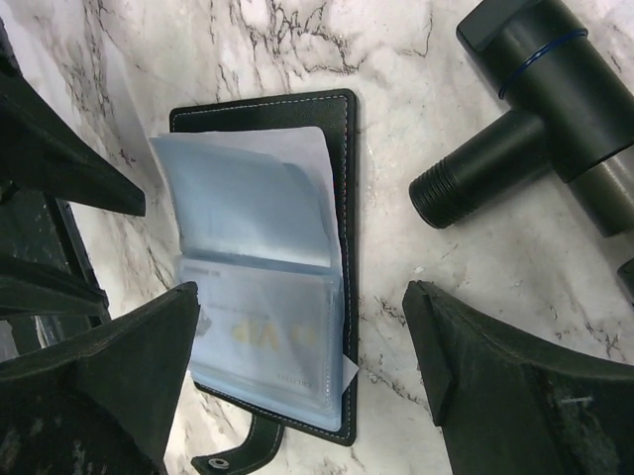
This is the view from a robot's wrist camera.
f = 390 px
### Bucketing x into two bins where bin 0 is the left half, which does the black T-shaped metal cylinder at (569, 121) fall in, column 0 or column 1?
column 1

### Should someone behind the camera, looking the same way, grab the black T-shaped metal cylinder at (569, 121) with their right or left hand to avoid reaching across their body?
right

